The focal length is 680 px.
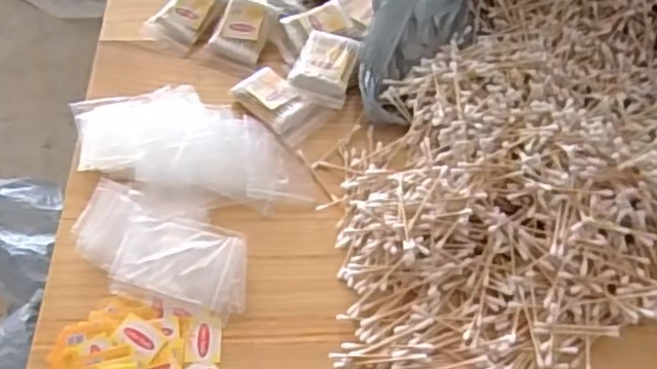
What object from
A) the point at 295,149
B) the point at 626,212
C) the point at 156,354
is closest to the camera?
the point at 156,354

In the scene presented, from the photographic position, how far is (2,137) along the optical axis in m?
1.26

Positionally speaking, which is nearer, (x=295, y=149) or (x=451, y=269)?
(x=451, y=269)

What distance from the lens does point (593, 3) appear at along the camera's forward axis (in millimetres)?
746

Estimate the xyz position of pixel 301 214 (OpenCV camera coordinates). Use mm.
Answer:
(-24, 26, 600)

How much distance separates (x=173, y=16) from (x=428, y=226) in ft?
1.20

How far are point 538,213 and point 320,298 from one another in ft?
0.62

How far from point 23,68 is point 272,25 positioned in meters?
0.86

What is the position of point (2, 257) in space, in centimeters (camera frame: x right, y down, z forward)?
(-45.0, 10.1, 89.8)

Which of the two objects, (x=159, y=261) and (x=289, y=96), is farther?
(x=289, y=96)

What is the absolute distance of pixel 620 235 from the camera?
0.56 m

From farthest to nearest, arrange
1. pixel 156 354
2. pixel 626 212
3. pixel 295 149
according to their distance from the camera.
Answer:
pixel 295 149 > pixel 626 212 > pixel 156 354

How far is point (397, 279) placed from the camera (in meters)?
0.55

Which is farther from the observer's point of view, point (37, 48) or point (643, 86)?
point (37, 48)

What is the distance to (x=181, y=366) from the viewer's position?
0.50 metres

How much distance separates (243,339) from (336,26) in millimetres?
362

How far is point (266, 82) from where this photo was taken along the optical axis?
0.67m

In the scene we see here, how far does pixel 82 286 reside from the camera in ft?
1.76

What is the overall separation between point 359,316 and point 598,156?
0.24m

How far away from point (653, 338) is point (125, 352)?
402 millimetres

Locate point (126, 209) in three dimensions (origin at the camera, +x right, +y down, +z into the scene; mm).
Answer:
(-174, 21, 572)

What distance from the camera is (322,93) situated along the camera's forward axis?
0.67 meters

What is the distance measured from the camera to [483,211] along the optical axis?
22.34 inches
